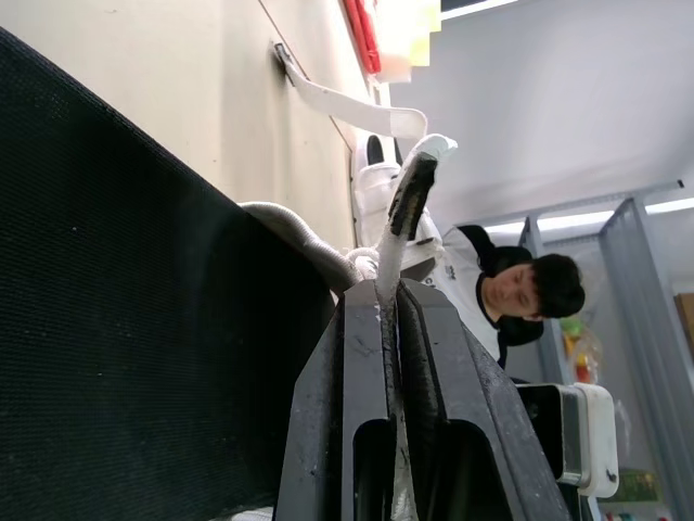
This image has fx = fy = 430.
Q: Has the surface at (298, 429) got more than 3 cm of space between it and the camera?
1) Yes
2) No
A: 1) Yes
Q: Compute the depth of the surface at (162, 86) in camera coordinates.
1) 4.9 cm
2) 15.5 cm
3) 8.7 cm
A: 2) 15.5 cm
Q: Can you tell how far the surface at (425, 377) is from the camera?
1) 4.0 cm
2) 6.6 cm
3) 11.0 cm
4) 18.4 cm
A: 2) 6.6 cm
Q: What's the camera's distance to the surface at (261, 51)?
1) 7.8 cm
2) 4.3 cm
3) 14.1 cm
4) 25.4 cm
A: 4) 25.4 cm
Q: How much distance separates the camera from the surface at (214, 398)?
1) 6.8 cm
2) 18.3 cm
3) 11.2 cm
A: 3) 11.2 cm
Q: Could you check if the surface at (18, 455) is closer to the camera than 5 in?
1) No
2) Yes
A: 2) Yes
